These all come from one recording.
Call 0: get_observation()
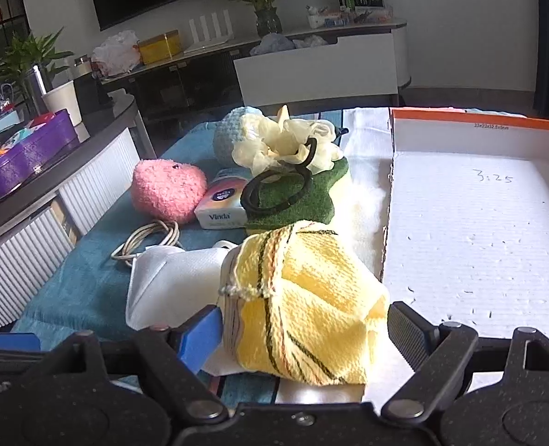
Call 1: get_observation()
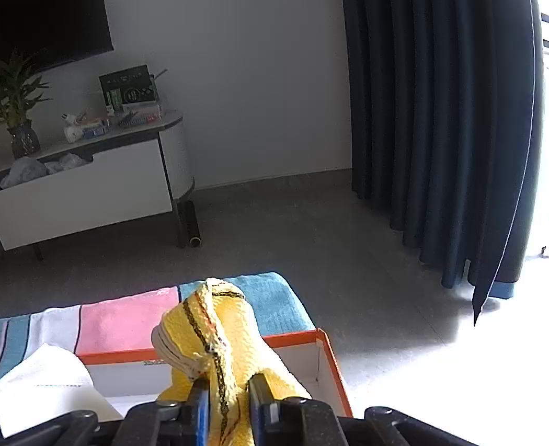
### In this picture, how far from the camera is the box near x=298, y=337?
That's 26.3cm.

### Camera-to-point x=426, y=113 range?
I'd estimate 98.2cm.

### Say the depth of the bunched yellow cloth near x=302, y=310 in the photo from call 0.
The bunched yellow cloth near x=302, y=310 in the photo from call 0 sits about 15.2cm away.

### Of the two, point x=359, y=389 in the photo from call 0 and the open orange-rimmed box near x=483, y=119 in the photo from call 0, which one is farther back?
The farther one is the open orange-rimmed box near x=483, y=119 in the photo from call 0.

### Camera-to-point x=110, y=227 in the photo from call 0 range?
Roughly 37.2cm from the viewpoint.

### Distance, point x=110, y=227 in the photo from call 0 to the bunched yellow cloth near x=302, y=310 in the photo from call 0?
approx 30.3cm

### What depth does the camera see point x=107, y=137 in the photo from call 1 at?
111.2cm.

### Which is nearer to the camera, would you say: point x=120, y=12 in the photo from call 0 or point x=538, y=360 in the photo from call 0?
That would be point x=538, y=360 in the photo from call 0.

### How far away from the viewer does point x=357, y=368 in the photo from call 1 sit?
It's about 78.7cm away.

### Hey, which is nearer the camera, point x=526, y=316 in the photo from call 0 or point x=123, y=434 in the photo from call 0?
That would be point x=123, y=434 in the photo from call 0.

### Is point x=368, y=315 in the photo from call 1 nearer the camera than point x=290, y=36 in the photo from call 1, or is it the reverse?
Point x=368, y=315 in the photo from call 1 is nearer the lens.

